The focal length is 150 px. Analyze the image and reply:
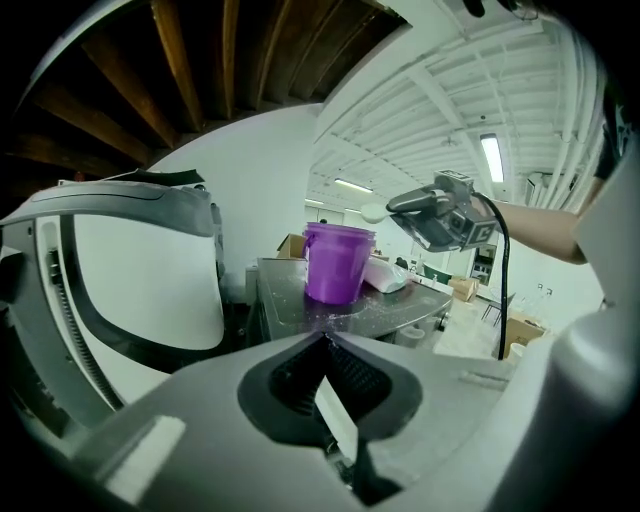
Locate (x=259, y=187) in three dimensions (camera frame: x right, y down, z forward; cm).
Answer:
(-59.3, -66.8, 131.7)

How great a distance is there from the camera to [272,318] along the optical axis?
0.23 m

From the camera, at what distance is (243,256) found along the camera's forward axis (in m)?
1.41

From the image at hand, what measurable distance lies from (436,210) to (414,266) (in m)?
6.24

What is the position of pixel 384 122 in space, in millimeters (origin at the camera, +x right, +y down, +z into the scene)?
(848, -1807, 1536)

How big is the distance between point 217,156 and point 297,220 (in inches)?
39.77

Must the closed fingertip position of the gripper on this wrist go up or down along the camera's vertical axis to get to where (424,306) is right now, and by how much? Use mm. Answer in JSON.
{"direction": "down", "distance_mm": 77}

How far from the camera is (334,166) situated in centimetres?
326.3

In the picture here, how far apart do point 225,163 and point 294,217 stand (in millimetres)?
862

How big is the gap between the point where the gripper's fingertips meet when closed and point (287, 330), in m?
0.13

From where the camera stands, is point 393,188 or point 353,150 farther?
point 393,188

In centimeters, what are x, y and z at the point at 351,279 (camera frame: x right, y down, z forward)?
(6.4, 4.8, 31.6)

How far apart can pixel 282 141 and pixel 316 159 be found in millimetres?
1998

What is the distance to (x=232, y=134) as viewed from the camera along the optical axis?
3.371ft

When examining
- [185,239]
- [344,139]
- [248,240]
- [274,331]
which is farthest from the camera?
[344,139]

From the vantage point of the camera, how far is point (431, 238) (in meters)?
0.21

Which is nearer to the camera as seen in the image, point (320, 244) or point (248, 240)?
point (320, 244)

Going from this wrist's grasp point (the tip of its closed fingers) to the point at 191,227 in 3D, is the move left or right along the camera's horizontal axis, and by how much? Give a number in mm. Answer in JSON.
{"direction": "left", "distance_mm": 275}

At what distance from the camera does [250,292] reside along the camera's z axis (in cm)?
113.1

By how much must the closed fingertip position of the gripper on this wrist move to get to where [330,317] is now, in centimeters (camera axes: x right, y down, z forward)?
(0.9, 5.8, 15.4)

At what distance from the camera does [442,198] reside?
0.20 metres

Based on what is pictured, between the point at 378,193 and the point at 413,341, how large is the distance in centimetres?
504.1

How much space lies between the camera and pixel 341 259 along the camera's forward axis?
296 millimetres

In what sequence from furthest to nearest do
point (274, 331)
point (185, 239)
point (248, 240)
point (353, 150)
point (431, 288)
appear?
point (353, 150) → point (248, 240) → point (431, 288) → point (185, 239) → point (274, 331)

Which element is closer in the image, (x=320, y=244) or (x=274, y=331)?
(x=274, y=331)

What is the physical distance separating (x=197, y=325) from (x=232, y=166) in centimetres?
140.4

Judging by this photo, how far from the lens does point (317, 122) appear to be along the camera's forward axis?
1.41 metres
